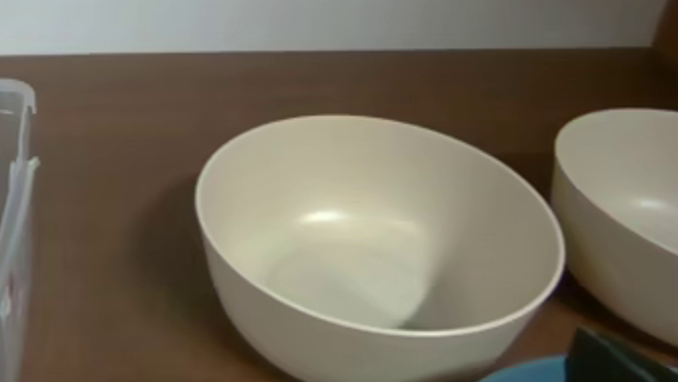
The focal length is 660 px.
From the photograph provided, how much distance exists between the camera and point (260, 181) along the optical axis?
1.216 feet

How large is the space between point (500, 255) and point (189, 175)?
7.87 inches

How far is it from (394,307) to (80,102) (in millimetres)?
298

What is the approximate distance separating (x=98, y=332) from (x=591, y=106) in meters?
0.47

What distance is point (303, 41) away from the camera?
2.104ft

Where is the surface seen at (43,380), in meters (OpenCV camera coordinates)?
(-0.132, 0.086, 0.285)

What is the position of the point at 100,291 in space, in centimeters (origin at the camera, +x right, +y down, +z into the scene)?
(-12.4, 5.3, 33.4)

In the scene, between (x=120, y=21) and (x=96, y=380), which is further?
(x=120, y=21)

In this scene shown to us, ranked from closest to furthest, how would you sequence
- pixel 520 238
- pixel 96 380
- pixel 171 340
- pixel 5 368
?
pixel 5 368 → pixel 96 380 → pixel 171 340 → pixel 520 238

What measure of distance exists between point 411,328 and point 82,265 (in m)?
0.18

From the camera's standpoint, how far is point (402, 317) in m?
0.36

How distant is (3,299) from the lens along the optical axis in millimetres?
202

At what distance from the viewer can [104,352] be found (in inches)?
11.94

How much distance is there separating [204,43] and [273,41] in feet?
0.22

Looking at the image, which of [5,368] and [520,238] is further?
[520,238]

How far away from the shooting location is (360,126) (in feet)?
1.25

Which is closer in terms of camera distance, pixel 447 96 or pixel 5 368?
pixel 5 368

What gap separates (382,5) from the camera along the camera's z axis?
644 mm

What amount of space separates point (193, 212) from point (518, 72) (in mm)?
385

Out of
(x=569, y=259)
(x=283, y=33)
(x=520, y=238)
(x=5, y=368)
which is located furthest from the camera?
(x=283, y=33)

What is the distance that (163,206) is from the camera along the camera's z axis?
0.40 m

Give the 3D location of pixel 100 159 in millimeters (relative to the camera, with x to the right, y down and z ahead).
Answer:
(-163, -21, 434)

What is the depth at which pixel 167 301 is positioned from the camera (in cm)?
33.7
